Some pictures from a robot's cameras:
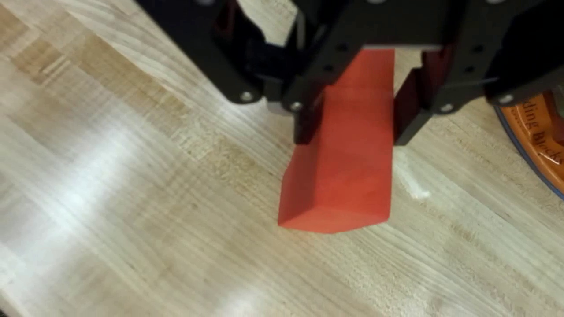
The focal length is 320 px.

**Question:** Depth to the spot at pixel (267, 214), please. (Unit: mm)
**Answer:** 227 mm

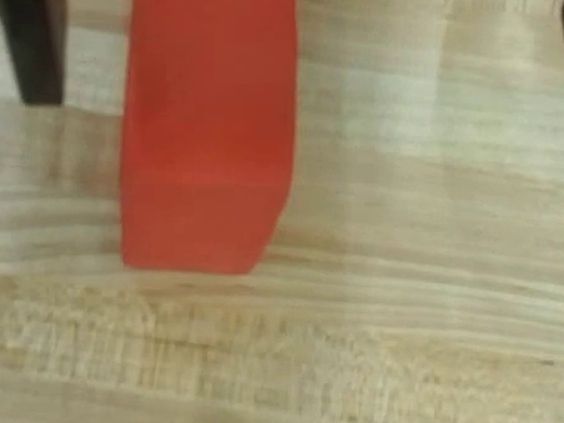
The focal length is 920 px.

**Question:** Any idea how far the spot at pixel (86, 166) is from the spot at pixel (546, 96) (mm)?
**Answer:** 129 mm

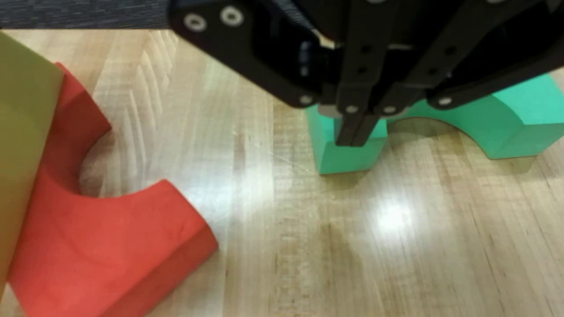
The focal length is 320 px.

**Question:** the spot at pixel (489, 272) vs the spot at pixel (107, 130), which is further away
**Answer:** The spot at pixel (107, 130)

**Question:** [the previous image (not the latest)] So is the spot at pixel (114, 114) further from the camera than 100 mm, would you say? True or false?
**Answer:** True

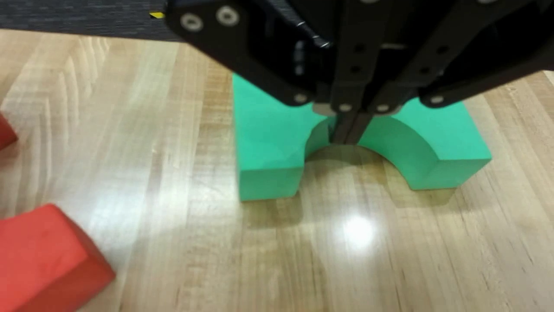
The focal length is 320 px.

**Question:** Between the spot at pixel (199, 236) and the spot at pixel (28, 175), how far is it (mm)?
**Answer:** 106 mm

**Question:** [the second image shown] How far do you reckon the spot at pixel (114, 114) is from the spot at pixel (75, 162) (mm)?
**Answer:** 17 mm

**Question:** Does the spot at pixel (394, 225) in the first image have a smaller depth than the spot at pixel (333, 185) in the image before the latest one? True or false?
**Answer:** False

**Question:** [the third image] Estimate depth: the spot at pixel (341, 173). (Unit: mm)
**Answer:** 200 mm

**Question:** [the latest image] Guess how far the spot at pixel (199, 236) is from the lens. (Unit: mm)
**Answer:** 173 mm

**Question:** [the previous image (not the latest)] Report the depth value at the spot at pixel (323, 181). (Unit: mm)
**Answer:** 198 mm

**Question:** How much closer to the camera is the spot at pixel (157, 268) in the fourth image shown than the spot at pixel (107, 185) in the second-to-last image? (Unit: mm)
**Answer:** 36 mm

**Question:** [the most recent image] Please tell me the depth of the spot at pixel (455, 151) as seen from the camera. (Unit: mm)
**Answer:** 173 mm

